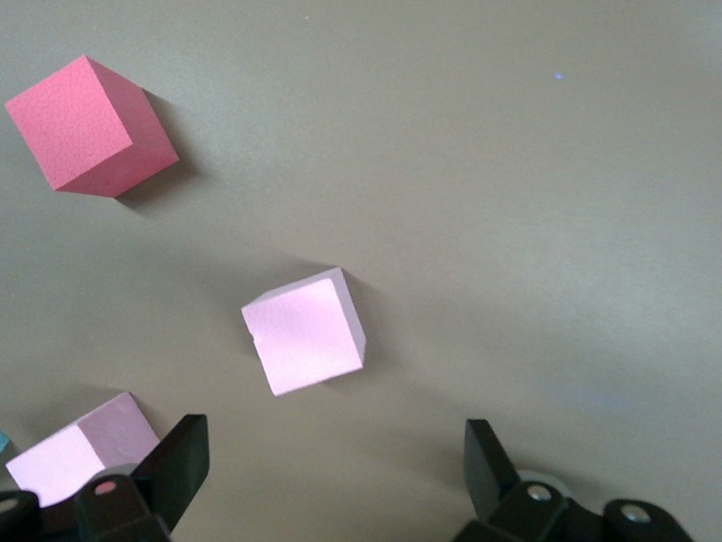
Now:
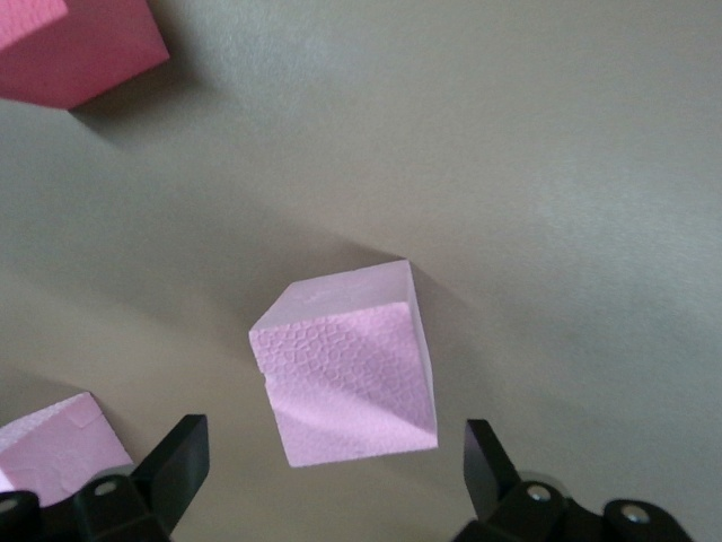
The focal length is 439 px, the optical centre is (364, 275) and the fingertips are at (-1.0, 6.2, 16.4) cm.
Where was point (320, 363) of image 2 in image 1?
[285, 323]
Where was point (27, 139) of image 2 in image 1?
[87, 218]
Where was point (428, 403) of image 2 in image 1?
[352, 340]
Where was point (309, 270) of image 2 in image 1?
[277, 282]
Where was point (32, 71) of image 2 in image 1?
[102, 177]
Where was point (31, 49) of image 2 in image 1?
[107, 164]
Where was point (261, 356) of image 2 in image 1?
[250, 323]
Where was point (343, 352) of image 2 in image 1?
[299, 315]
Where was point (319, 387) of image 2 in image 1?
[286, 337]
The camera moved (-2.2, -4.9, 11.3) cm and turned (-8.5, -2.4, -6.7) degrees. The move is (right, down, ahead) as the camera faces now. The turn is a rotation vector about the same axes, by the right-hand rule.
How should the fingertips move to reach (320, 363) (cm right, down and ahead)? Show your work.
Same point in image 1: (285, 323)
Lens distortion: small
With the camera's turn undone = (285, 323) rotated by (8.5, 2.4, 6.7) degrees = (303, 249)
Shift in y = 249 - 363 = -114 px
Pixels from centre = 249 - 275 = -26 px
Depth = (focal length * move down - pixels from centre * move ahead) / shift = (439 * (-4.9) - (-26) * 11.3) / (-114) = (-2151.1 - (-293.8)) / (-114) = -1857.3 / (-114) = 16.3 cm
Right of the camera = (x - centre x) * depth / focal length = (320 - 364) * 16.3 / 439 = -1.6 cm
Down from the camera = (y - centre y) * depth / focal length = (363 - 275) * 16.3 / 439 = 3.3 cm
Offset = (right, down, depth) - fingertips = (-1.6, 3.3, 16.3) - (-1.0, 6.2, 16.4) = (-0.6, -2.9, -0.1) cm
Is that point where the fingertips would close? no
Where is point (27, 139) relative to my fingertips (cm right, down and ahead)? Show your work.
Same point in image 1: (87, 218)
Lens distortion: small
With the camera's turn undone = (87, 218) rotated by (8.5, 2.4, 6.7) degrees = (115, 121)
Shift in x = 115 - 27 = 88 px
Pixels from centre = 115 - 364 = -249 px
Depth = (focal length * move right - pixels from centre * move ahead) / shift = (439 * (-2.2) - (-249) * 11.3) / 88 = (-965.8 - (-2813.7)) / 88 = 1847.9 / 88 = 21.0 cm
Right of the camera ~ -16.3 cm
Down from the camera ~ -6.6 cm
Offset = (right, down, depth) - fingertips = (-16.3, -6.6, 21.0) - (-1.0, 6.2, 16.4) = (-15.3, -12.8, 4.6) cm
Is that point where the fingertips would close? no
